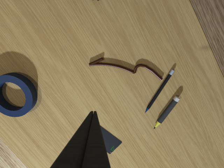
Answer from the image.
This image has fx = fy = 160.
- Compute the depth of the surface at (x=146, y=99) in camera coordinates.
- The surface at (x=146, y=99) lies at roughly 408 mm from the camera.
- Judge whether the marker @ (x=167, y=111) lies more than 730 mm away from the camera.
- no
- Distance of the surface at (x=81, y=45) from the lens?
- The surface at (x=81, y=45) sits 378 mm from the camera.
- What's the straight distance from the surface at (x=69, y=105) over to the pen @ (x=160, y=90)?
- The direct distance between the surface at (x=69, y=105) and the pen @ (x=160, y=90) works out to 232 mm.
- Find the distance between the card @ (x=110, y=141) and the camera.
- The card @ (x=110, y=141) has a depth from the camera of 451 mm.
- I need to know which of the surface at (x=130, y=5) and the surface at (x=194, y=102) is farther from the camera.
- Given the surface at (x=130, y=5) and the surface at (x=194, y=102), the farther one from the lens is the surface at (x=194, y=102).
